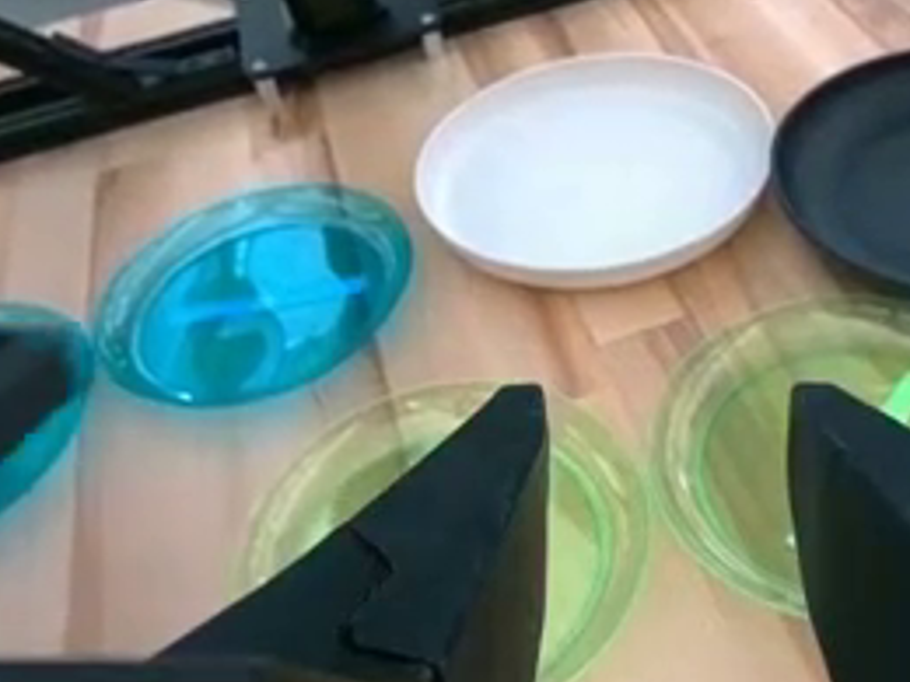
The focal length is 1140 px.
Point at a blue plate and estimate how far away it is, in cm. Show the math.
Position in the image: (253, 295)
Opposite edges: (98, 348), (410, 244)
Size in the image = √((410 - 98)² + (348 - 244)²) = 329 px
True size ≈ 15.4 cm
Distance from the camera = focal length × true size / size in the image = 1140 × 15.4 / 329 = 53.4 cm
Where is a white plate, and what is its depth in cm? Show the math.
Position in the image: (596, 169)
Opposite edges: (418, 173), (768, 173)
Size in the image = 768 - 418 = 350 px
True size ≈ 18.0 cm
Distance from the camera = focal length × true size / size in the image = 1140 × 18.0 / 350 = 58.6 cm
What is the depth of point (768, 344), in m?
0.482
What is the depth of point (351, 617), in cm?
6.1
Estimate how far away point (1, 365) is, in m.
0.294
